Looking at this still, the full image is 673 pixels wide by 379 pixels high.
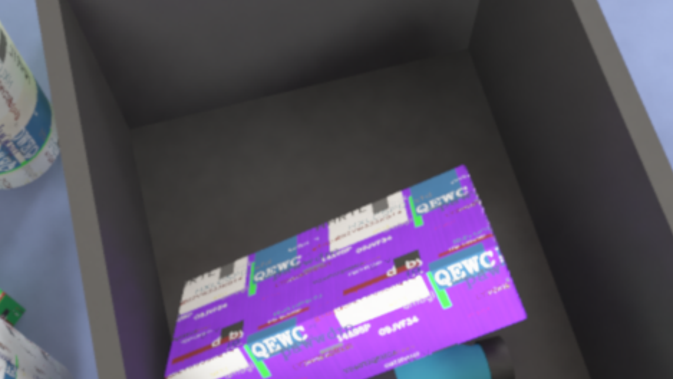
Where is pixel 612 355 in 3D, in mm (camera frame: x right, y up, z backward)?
(149, -90, -475)

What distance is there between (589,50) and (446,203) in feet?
0.320

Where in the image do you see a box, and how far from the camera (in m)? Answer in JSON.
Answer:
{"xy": [340, 305], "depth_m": 0.403}

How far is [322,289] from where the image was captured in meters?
0.423

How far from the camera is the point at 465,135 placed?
583mm

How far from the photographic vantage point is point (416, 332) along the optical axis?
409 mm

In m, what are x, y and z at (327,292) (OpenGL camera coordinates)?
(-0.004, -0.050, -0.418)

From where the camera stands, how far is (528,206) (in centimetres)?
55.7

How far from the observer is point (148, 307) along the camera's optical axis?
465mm

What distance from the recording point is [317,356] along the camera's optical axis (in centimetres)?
41.3

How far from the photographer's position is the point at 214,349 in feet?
1.371

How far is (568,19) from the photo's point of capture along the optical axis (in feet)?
1.420
